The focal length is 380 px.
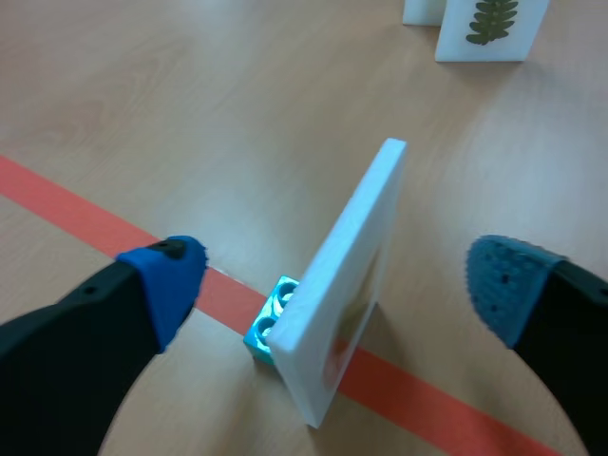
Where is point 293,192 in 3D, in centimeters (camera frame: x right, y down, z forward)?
(-0.7, -2.2, 19.5)

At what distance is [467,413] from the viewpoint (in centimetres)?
14.0

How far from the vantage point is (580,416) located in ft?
0.254

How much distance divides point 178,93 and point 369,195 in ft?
0.625

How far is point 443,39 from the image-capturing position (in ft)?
0.829

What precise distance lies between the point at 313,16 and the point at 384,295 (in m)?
0.224

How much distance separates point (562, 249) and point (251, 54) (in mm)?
222

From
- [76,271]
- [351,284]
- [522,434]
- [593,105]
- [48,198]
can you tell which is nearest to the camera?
[351,284]

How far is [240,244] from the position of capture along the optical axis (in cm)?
18.0

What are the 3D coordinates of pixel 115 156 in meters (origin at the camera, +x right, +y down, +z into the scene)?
(-0.109, -0.045, 0.212)

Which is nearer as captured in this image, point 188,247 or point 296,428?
point 188,247

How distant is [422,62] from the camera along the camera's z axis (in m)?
0.248

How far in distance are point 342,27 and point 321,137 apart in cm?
11.2

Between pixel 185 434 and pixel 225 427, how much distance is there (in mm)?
15

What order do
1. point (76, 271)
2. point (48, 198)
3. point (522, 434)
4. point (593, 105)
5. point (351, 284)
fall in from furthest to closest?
point (593, 105) → point (48, 198) → point (76, 271) → point (522, 434) → point (351, 284)

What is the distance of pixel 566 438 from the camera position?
0.135m

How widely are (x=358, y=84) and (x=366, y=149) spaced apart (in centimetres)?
5.6

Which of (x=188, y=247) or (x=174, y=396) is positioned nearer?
(x=188, y=247)

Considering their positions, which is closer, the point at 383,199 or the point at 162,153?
the point at 383,199

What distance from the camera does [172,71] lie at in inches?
9.82

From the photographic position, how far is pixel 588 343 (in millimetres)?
74

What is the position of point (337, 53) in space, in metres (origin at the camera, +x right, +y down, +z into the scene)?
(0.021, -0.125, 0.254)

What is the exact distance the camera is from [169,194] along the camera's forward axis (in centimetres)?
19.7
